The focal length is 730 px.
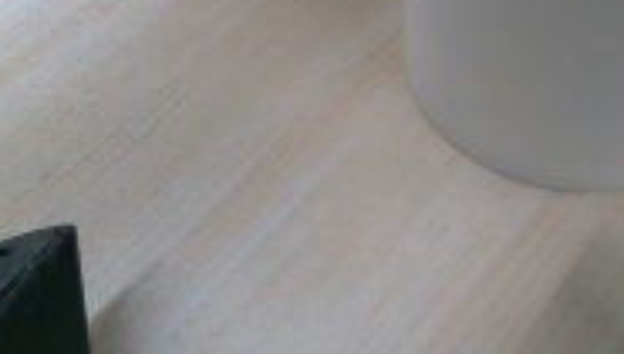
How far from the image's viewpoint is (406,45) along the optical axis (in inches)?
5.06

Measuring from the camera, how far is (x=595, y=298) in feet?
0.36

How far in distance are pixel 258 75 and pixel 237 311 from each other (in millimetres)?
46

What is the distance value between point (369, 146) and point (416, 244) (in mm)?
20

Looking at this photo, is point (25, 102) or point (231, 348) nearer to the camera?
point (231, 348)

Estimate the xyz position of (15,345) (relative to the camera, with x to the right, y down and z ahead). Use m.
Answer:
(-0.029, 0.016, 0.070)

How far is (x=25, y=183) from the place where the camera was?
0.395 ft

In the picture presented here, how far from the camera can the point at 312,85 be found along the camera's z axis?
5.22 inches

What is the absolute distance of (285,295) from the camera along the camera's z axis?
11.0cm

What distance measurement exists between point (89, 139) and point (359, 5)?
0.06m

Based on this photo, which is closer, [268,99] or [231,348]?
[231,348]

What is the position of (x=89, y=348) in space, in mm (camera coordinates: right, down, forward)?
(-29, 23, 95)

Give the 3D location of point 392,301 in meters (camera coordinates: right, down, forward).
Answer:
(0.012, 0.019, 0.110)

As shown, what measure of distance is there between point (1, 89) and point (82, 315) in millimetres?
61

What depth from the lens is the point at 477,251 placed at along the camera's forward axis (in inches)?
4.49

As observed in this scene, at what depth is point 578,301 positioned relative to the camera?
0.359 ft

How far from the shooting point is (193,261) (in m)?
0.11

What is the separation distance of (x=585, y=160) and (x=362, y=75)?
4.2 cm

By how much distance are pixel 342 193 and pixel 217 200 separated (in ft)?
0.07

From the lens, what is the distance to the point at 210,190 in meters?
0.12
